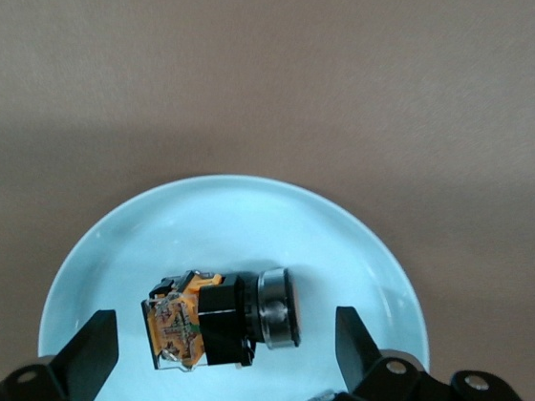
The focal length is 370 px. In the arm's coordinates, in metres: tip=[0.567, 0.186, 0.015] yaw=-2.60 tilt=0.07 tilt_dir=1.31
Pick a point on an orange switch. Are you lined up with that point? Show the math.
Orange switch: pixel (216, 320)
Where the gripper would land: (229, 315)
Error right in the image ≈ -0.005 m
Error up in the image ≈ 0.002 m
Image right, in the arm's axes = (cos(yaw), sin(yaw)) = (cos(-2.60), sin(-2.60)) = (-0.857, -0.516)
Image up, in the arm's axes = (-sin(yaw), cos(yaw)) = (0.516, -0.857)
Move = error right × image right + error up × image up = -0.005 × (-0.857, -0.516) + 0.002 × (0.516, -0.857) = (0.005, 0.001) m
New position = tip + move = (0.567, 0.186) + (0.005, 0.001) = (0.572, 0.187) m
Length of the move = √(0.005² + 0.001²) = 0.005 m
Lined up (within 0.02 m)? 0.005 < 0.02, so yes
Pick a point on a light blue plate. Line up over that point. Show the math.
Light blue plate: pixel (230, 219)
Where the gripper would land: (229, 315)
Error right in the image ≈ 0.000 m
Error up in the image ≈ 0.039 m
Image right, in the arm's axes = (cos(yaw), sin(yaw)) = (cos(-2.60), sin(-2.60)) = (-0.857, -0.516)
Image up, in the arm's axes = (-sin(yaw), cos(yaw)) = (0.516, -0.857)
Move = error right × image right + error up × image up = 0.000 × (-0.857, -0.516) + 0.039 × (0.516, -0.857) = (0.020, -0.033) m
New position = tip + move = (0.567, 0.186) + (0.020, -0.033) = (0.587, 0.153) m
Length of the move = √(0.020² + (-0.033)²) = 0.039 m
Already lined up (within 0.02 m)? 0.039 ≥ 0.02, so no
